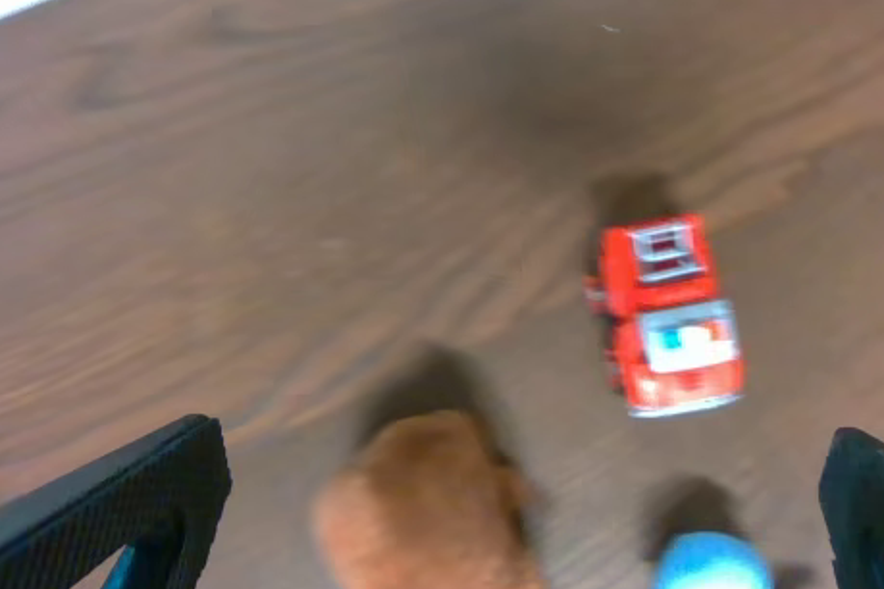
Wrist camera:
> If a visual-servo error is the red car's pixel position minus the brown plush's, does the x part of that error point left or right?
right
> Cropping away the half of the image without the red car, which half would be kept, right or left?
right
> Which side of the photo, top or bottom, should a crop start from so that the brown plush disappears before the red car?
bottom
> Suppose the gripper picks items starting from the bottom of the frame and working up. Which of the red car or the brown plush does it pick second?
the red car
